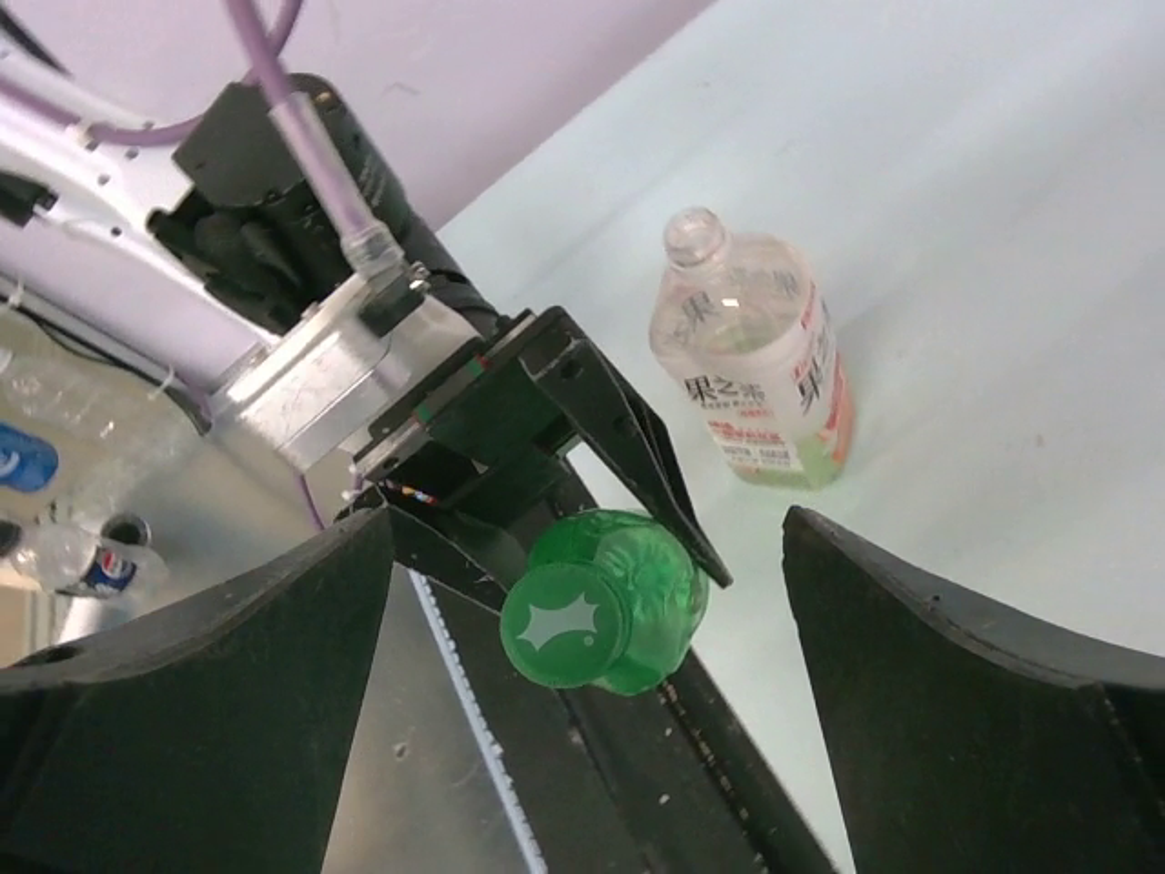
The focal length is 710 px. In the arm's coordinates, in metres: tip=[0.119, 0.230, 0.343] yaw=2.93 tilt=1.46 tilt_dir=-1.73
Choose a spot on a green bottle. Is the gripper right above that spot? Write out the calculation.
Green bottle: at (605, 610)
Where the gripper would land: (832, 751)
Error right in the image ≈ -0.007 m
Error up in the image ≈ -0.011 m (as if seen from straight overhead; perspective puts the point's pixel above the landing spot)
Image right, in the arm's axes = (cos(yaw), sin(yaw)) = (cos(2.93), sin(2.93)) = (-0.978, 0.210)
Image up, in the arm's axes = (-sin(yaw), cos(yaw)) = (-0.210, -0.978)
Move = error right × image right + error up × image up = -0.007 × (-0.978, 0.210) + (-0.011) × (-0.210, -0.978) = (0.009, 0.009) m
New position = tip + move = (0.119, 0.230) + (0.009, 0.009) = (0.128, 0.239) m
Length of the move = √(0.009² + 0.009²) = 0.013 m
Lined up (within 0.02 m)? 0.013 < 0.02, so yes
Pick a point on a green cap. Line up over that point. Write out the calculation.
Green cap: at (565, 618)
Where the gripper would land: (832, 751)
Error right in the image ≈ -0.015 m
Error up in the image ≈ -0.011 m (as if seen from straight overhead; perspective puts the point's pixel above the landing spot)
Image right, in the arm's axes = (cos(yaw), sin(yaw)) = (cos(2.93), sin(2.93)) = (-0.978, 0.210)
Image up, in the arm's axes = (-sin(yaw), cos(yaw)) = (-0.210, -0.978)
Move = error right × image right + error up × image up = -0.015 × (-0.978, 0.210) + (-0.011) × (-0.210, -0.978) = (0.017, 0.008) m
New position = tip + move = (0.119, 0.230) + (0.017, 0.008) = (0.136, 0.238) m
Length of the move = √(0.017² + 0.008²) = 0.019 m
Lined up to begin with (within 0.02 m)? 0.019 < 0.02, so yes
